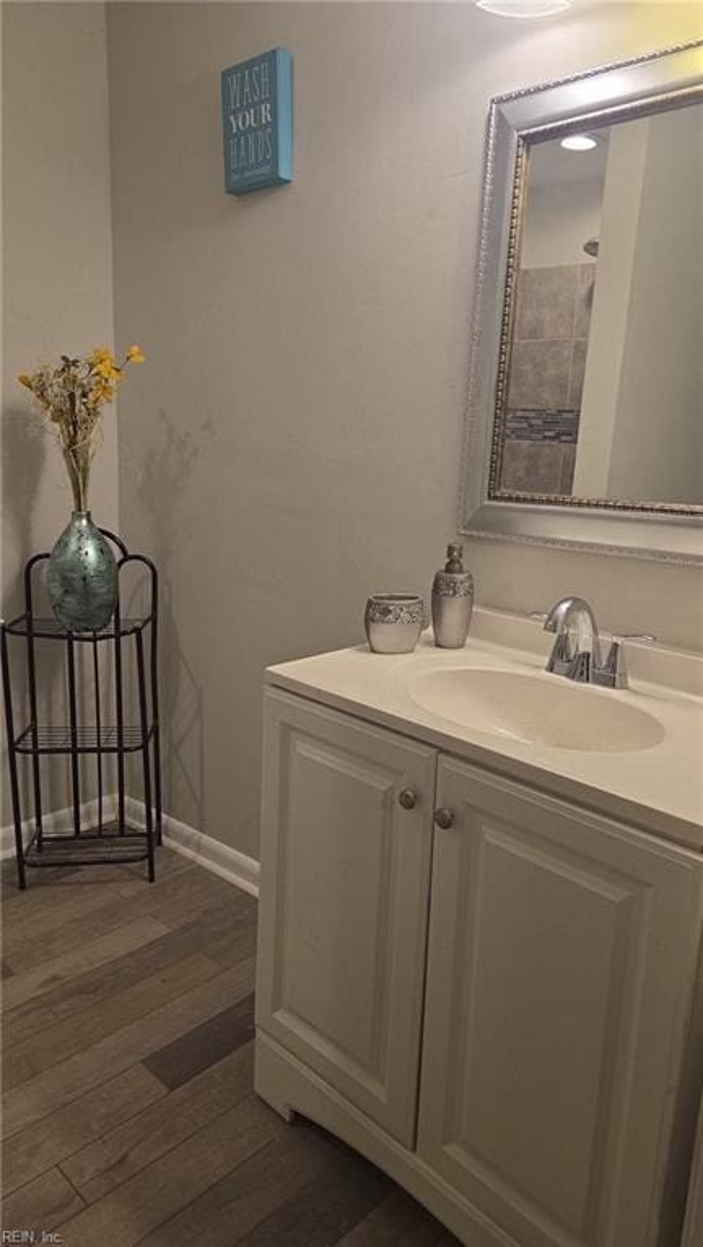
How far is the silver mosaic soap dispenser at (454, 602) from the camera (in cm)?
149.5
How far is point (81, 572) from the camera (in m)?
2.03
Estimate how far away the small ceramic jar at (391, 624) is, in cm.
145.9
